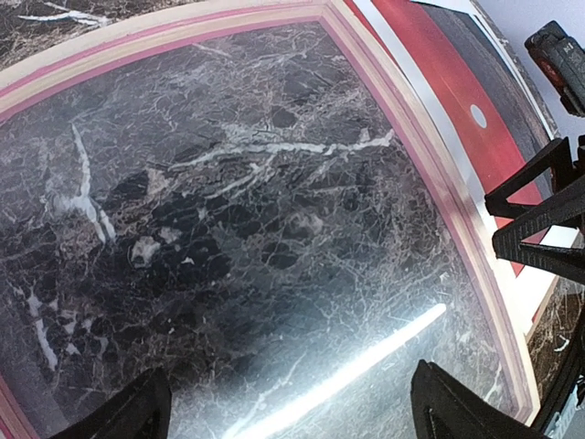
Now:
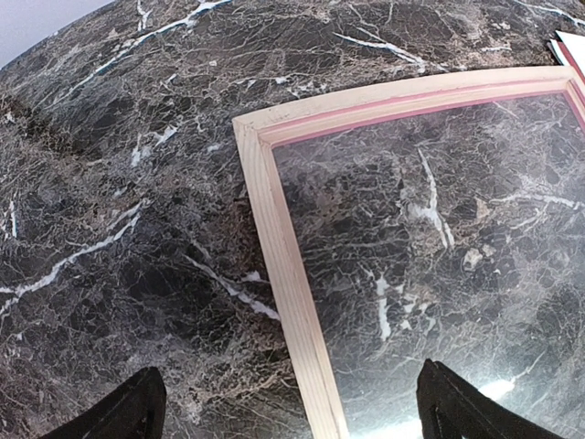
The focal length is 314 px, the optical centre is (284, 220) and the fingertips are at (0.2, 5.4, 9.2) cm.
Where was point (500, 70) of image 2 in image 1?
[203, 3]
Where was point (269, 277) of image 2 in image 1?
out of view
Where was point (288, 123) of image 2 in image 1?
out of view
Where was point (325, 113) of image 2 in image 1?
out of view
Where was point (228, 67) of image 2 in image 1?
out of view
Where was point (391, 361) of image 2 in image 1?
[71, 395]
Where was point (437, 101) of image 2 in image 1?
[105, 58]
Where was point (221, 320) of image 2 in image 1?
out of view
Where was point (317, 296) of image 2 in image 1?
out of view
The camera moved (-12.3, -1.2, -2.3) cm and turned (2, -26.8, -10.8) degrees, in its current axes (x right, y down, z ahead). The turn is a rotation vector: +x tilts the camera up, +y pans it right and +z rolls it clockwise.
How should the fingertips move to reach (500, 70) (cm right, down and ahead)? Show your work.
Same point in image 1: (203, 3)
Lens distortion: too large to triangulate
Depth by eye ≈ 19.1 cm
Right of the camera ≈ 17.4 cm
Down from the camera ≈ -12.0 cm
From the fingertips = (right, down, depth) - fingertips = (17.4, -12.0, 19.1) - (0.2, 5.4, 9.2) = (17.2, -17.4, 9.9) cm
Between the fingers? no
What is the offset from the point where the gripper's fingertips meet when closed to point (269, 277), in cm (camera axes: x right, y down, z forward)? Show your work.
Same point in image 1: out of view, so can't triangulate
Depth by eye ≈ 17.5 cm
Right of the camera = (x - centre x) · depth / focal length = (269 - 284) · 17.5 / 314 = -0.8 cm
Down from the camera = (y - centre y) · depth / focal length = (277 - 220) · 17.5 / 314 = 3.2 cm
From the fingertips = (right, down, depth) - fingertips = (-0.8, 3.2, 17.5) - (0.2, 5.4, 9.2) = (-1.0, -2.2, 8.3) cm
Between the fingers? no
